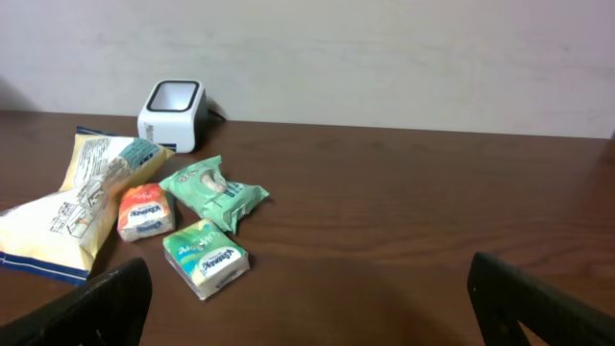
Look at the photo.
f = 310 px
> With respect to the gripper, is the chip bag at 54,230 located on the left or on the right?
Horizontally, the chip bag at 54,230 is offset from the gripper to the left.
> fingertips to the chip bag at 54,230, forward component along the approach axis only?
For the fingertips to be even with the chip bag at 54,230, the arm must advance 6 in.
